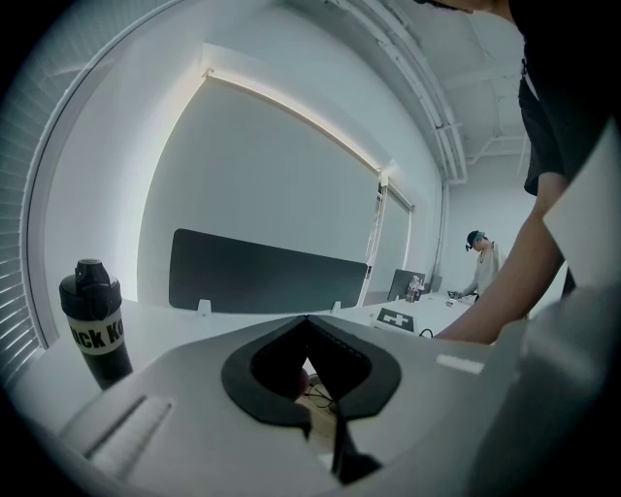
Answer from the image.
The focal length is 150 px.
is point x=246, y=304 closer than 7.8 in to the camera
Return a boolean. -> false
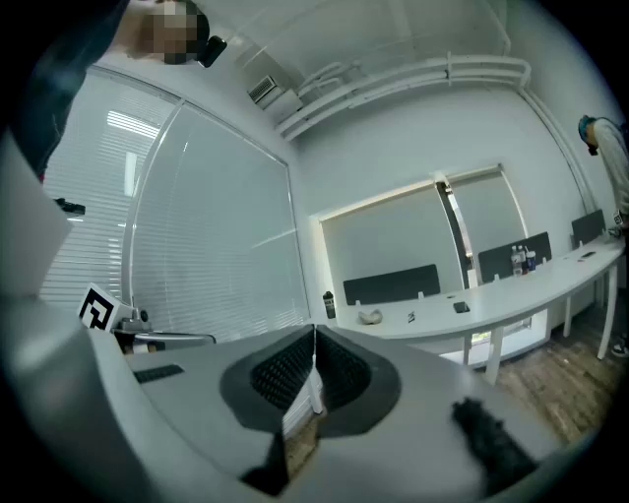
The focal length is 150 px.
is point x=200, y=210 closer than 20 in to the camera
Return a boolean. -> false
